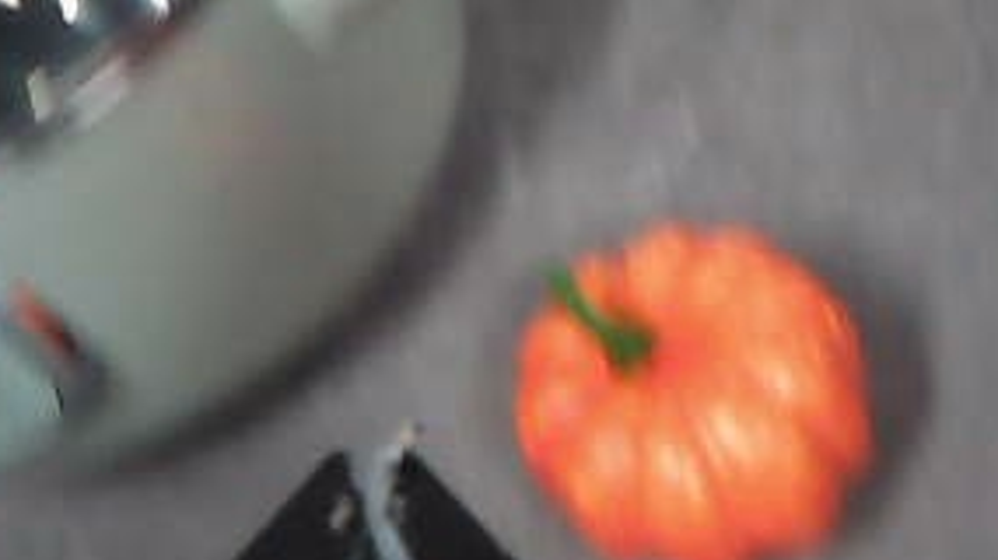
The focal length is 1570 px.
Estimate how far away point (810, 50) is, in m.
0.46
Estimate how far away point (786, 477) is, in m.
0.34
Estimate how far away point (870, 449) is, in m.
0.38
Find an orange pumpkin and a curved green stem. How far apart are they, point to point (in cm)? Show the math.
Orange pumpkin: at (688, 400), depth ~ 34.7 cm
Curved green stem: at (628, 341), depth ~ 35.5 cm
Difference across the image ~ 1.7 cm
Depth difference = 35.5 - 34.7 = 0.8 cm
Straight-line distance = sqrt(difference across the image**2 + depth difference**2) = sqrt(1.7**2 + 0.8**2) = 1.9 cm
